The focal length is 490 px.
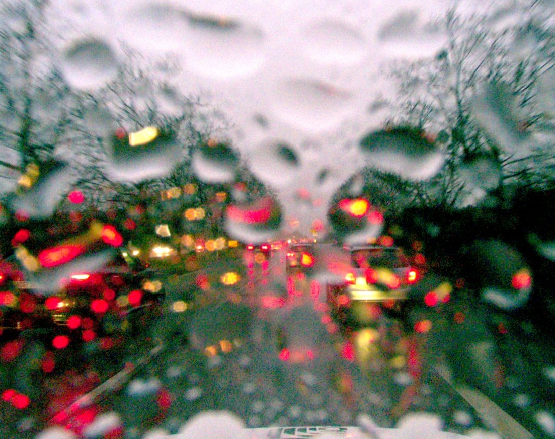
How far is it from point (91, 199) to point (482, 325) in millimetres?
23307

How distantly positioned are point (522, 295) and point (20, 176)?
16.9m

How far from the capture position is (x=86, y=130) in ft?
56.0

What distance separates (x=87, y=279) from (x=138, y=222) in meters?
23.7

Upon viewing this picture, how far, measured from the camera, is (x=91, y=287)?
7239 mm

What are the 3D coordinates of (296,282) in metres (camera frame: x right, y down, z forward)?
(1.02, 3.20, 24.85)

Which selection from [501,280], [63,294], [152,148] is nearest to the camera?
[63,294]

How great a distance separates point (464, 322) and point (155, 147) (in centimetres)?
2438

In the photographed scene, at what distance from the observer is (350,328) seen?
9.09 meters

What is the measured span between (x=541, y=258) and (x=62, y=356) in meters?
17.1

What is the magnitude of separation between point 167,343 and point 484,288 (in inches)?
428

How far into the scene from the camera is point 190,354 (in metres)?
6.75

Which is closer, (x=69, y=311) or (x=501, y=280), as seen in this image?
(x=69, y=311)

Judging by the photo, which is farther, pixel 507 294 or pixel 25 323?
pixel 507 294

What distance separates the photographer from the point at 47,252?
700 cm

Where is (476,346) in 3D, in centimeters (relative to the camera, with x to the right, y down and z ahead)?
(283, 178, 673)

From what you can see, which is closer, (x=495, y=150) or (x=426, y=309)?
(x=426, y=309)

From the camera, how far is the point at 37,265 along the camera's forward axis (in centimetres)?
693

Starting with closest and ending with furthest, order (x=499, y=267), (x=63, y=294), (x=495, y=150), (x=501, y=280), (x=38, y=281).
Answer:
1. (x=38, y=281)
2. (x=63, y=294)
3. (x=501, y=280)
4. (x=499, y=267)
5. (x=495, y=150)

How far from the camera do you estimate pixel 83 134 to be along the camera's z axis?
17727 millimetres

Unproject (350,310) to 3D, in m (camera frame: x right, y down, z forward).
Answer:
(1.42, 1.75, 9.29)

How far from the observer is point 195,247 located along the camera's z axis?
4230cm

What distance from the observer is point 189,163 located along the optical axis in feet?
107
